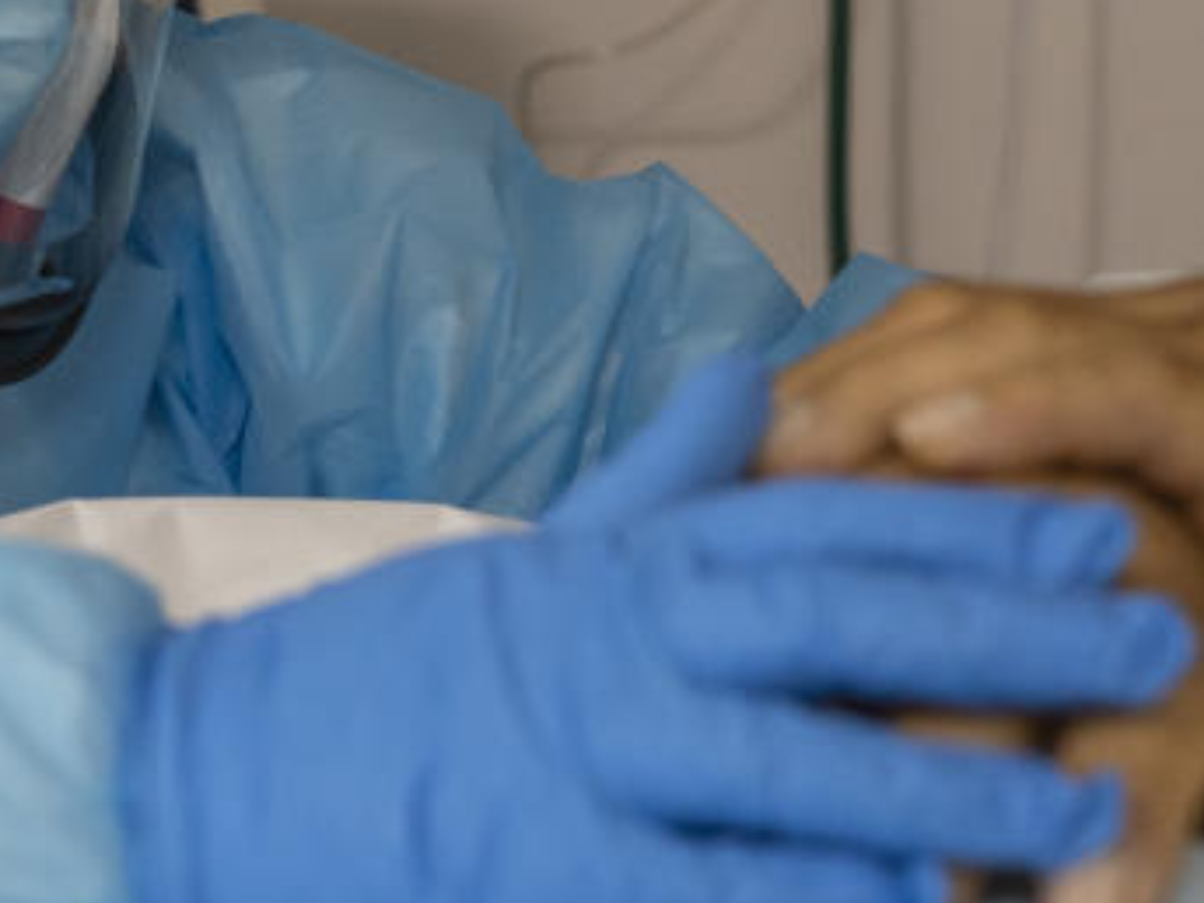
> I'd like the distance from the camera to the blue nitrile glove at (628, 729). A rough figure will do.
~80 centimeters
